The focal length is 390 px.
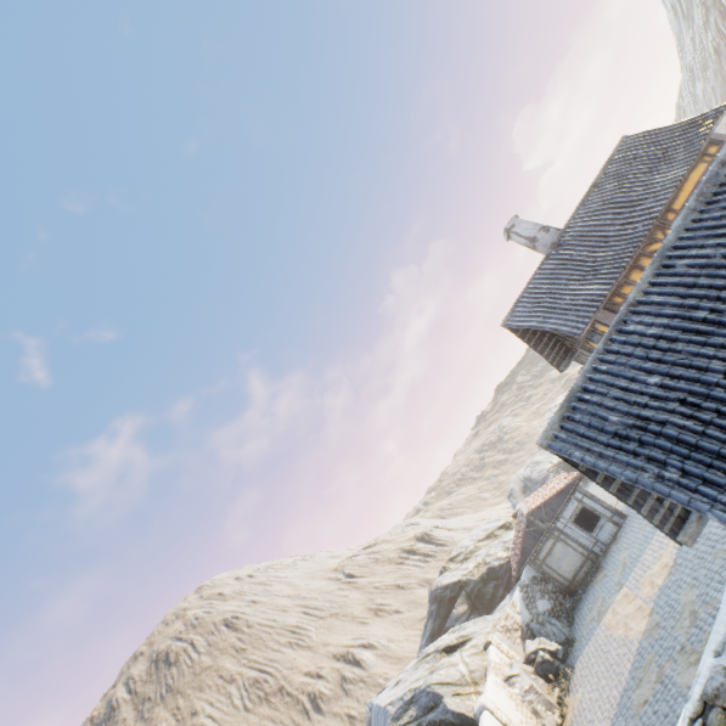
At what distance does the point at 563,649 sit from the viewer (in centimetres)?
1961

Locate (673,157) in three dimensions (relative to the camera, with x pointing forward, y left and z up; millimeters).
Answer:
(15208, -11826, 7828)

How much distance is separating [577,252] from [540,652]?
19075 mm

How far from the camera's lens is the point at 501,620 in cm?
2151

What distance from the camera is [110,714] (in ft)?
208

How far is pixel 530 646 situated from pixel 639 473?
20.1 meters

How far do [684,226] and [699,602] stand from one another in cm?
1262

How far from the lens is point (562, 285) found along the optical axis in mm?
16002

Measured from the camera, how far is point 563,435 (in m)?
6.32

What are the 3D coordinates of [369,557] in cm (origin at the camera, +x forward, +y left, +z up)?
(7291, -110, -3674)

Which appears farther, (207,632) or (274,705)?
(207,632)

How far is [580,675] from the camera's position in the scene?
16898 millimetres

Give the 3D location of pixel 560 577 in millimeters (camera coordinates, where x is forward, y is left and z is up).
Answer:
(23553, -11855, -12928)

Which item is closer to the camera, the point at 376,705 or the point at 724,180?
the point at 724,180

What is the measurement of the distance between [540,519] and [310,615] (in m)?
51.8

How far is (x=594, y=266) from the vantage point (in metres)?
15.3

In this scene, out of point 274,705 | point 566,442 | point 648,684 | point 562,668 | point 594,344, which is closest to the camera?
point 566,442

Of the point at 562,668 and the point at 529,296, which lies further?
the point at 562,668

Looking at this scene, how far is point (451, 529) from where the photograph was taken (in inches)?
2652

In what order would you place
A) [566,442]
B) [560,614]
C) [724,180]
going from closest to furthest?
[566,442] → [724,180] → [560,614]

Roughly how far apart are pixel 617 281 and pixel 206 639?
8124 centimetres

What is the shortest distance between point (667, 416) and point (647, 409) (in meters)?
0.29

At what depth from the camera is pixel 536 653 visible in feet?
63.5
